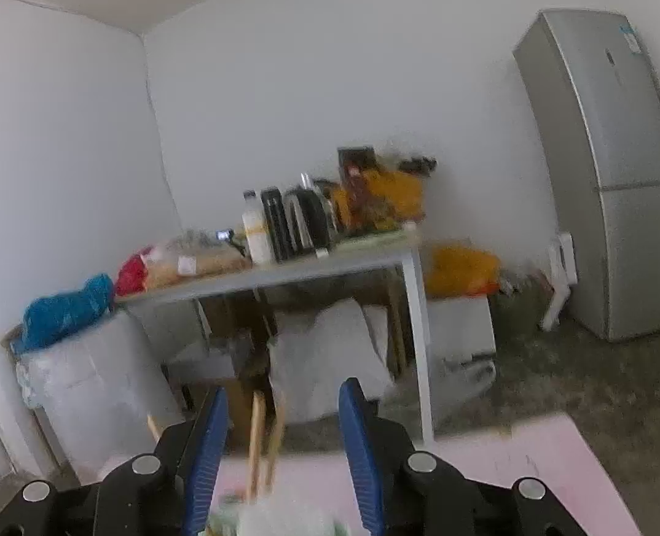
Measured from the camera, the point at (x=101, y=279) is 1.17 meters away.
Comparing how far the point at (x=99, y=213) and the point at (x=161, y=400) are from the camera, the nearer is the point at (x=161, y=400).
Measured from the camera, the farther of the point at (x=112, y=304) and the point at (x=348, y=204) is the point at (x=348, y=204).
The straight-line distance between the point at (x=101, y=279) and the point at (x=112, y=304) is 0.12 meters.
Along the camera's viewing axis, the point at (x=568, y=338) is 1.69 meters out.
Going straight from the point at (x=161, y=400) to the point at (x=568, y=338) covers 1.91 meters.
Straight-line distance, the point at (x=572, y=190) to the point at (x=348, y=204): 1.22 meters.
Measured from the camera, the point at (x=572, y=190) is 1.64 meters away.
